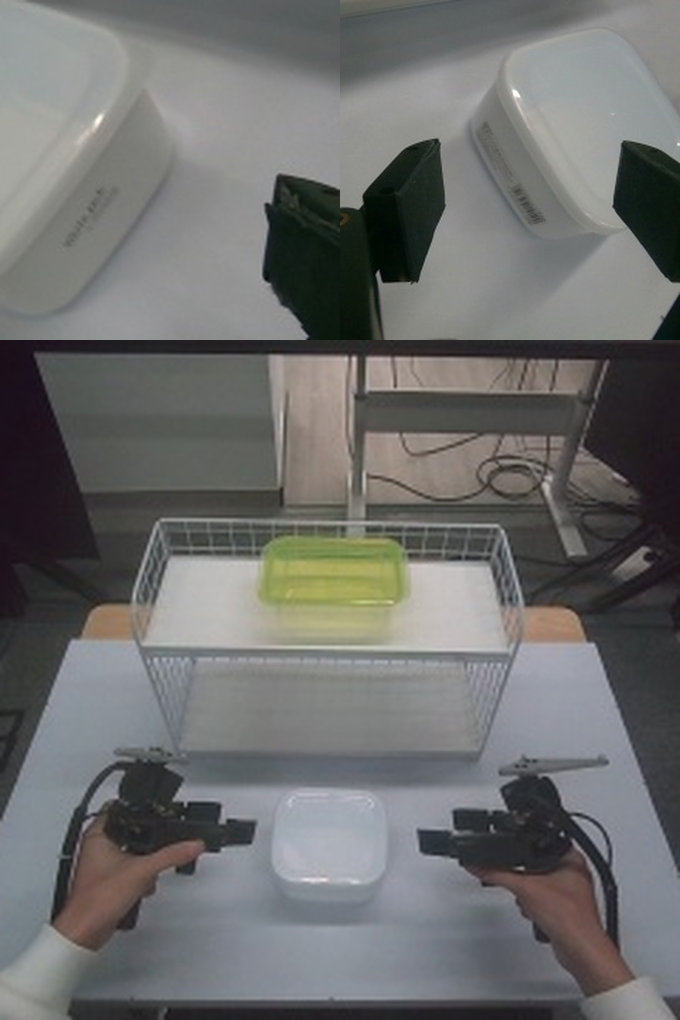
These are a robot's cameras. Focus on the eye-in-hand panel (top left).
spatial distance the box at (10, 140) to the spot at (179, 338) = 97 millimeters
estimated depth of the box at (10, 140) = 175 millimeters
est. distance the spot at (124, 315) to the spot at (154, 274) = 20 millimeters
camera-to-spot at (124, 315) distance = 199 millimeters
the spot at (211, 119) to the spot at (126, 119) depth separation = 44 millimeters
